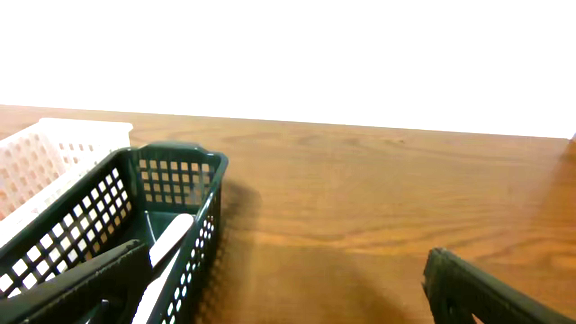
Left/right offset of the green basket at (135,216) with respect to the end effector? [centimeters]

17.8 to the left

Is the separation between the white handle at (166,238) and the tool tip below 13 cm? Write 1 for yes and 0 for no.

0

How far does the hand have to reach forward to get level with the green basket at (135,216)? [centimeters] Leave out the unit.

21.1

